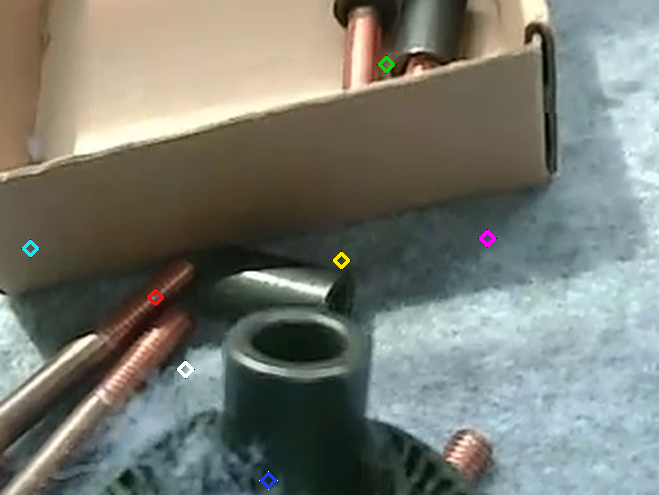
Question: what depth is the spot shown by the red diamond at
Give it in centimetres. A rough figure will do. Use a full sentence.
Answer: The spot shown by the red diamond appears at a camera distance of 23 centimetres.

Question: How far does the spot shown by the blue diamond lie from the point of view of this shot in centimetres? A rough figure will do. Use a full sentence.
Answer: From where the picture was taken, the spot shown by the blue diamond is about 10 centimetres away.

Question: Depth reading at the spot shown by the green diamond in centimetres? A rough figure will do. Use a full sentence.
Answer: The depth of the spot shown by the green diamond is 24 centimetres.

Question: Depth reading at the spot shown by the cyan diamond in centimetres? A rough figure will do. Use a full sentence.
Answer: Looking through the camera, the spot shown by the cyan diamond is about 22 centimetres away.

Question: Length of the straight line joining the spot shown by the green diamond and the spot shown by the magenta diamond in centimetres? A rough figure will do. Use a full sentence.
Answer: The distance separating the spot shown by the green diamond and the spot shown by the magenta diamond is roughly 6 centimetres.

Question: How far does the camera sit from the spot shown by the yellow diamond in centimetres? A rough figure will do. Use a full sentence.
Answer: The camera is separated from the spot shown by the yellow diamond by 23 centimetres.

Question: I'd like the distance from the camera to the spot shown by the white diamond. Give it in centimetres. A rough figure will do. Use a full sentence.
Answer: Seen from the camera, the spot shown by the white diamond lies at a depth of 22 centimetres.

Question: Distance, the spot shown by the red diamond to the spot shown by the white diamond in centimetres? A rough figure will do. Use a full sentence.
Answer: The spot shown by the red diamond and the spot shown by the white diamond are 2 centimetres apart.

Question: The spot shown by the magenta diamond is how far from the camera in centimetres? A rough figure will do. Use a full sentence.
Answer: The photo places the spot shown by the magenta diamond at a depth of 22 centimetres.

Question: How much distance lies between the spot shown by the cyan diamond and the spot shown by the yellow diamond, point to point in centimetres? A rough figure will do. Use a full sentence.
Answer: The actual distance between the spot shown by the cyan diamond and the spot shown by the yellow diamond is close to 8 centimetres.

